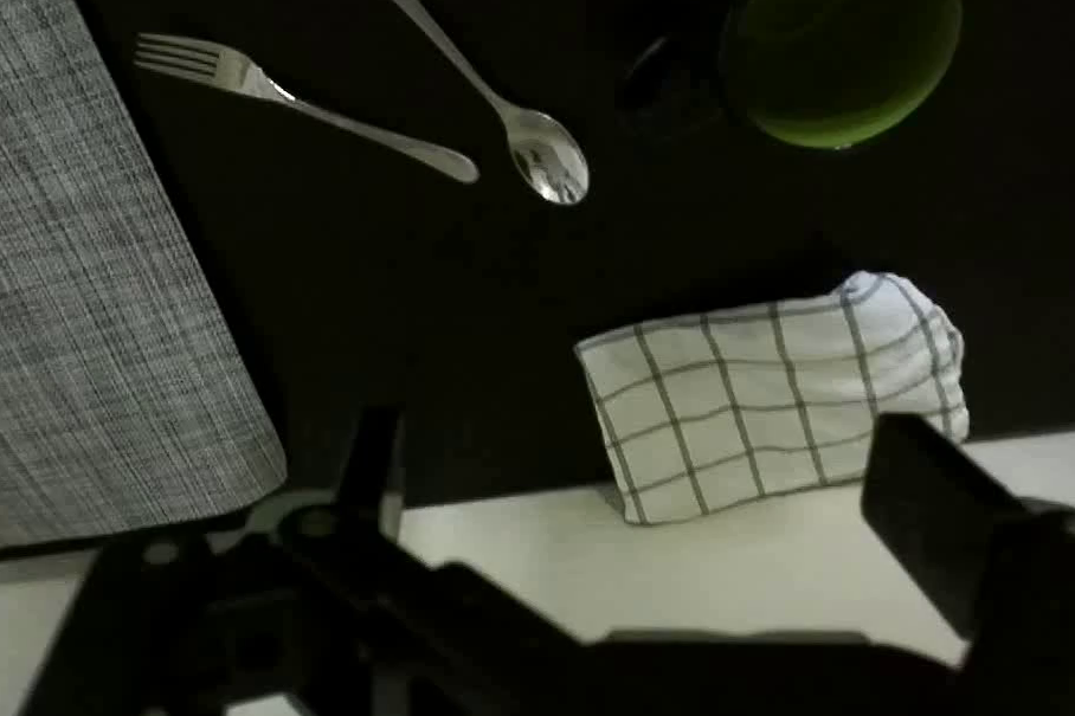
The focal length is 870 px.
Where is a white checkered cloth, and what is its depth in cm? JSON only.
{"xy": [744, 393], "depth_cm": 52.6}
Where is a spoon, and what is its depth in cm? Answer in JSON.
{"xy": [544, 150], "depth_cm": 45.0}
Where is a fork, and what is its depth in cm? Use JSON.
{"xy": [203, 62], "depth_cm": 44.1}
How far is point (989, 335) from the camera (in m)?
0.514
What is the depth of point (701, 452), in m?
0.552
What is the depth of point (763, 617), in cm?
50.6
